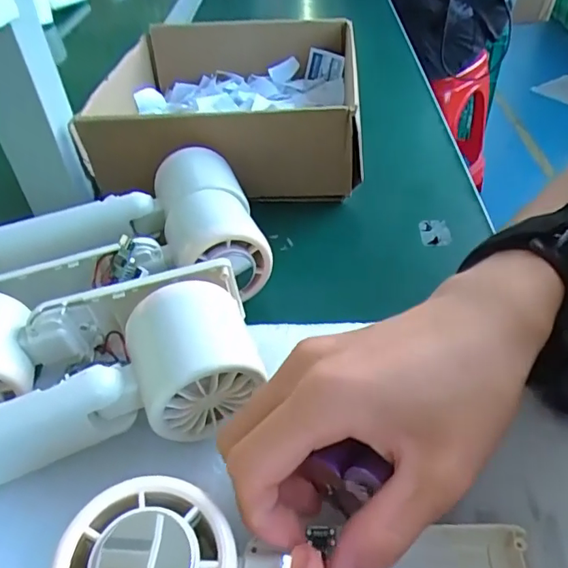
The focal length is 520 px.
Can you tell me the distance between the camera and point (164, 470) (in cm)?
23.8

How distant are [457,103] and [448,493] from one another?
143.4 cm

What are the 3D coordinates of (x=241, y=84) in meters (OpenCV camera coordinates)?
(-0.041, -0.194, 0.508)

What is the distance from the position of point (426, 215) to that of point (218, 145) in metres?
0.160

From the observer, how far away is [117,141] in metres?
0.374

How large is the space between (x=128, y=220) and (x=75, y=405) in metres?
0.154

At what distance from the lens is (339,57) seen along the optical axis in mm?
496

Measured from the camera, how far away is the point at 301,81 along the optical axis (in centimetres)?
52.1

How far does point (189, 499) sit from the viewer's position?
0.578 ft

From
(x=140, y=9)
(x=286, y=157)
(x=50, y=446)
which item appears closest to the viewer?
(x=50, y=446)

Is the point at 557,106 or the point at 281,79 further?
the point at 557,106

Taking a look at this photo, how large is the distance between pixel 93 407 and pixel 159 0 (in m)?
1.184

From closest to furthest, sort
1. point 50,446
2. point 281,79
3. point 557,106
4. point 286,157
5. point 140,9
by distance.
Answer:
point 50,446 < point 286,157 < point 281,79 < point 140,9 < point 557,106

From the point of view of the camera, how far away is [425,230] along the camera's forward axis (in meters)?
0.371

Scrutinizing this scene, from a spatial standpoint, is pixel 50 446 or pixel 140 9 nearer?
pixel 50 446

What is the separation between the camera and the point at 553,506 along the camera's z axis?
21.6cm

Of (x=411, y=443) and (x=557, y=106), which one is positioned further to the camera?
(x=557, y=106)

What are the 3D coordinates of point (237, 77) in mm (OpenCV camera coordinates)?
(-46, -205, 519)

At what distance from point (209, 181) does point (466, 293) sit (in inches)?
7.38

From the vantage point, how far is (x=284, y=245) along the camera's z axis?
14.57 inches

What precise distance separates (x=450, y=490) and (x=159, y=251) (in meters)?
0.208

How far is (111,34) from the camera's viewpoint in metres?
1.195

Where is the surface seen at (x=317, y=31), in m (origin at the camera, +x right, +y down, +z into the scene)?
(0.032, -0.244, 0.506)
